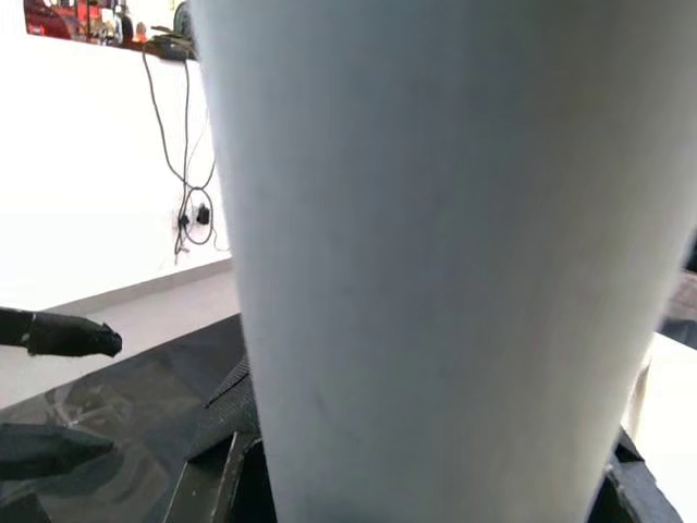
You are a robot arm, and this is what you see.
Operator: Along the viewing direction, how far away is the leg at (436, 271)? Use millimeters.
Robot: 45 mm
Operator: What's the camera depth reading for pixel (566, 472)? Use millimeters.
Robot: 57 mm
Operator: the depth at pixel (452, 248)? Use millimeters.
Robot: 44 mm
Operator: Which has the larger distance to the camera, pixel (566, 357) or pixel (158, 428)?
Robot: pixel (158, 428)
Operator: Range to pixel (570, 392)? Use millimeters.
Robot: 51 mm
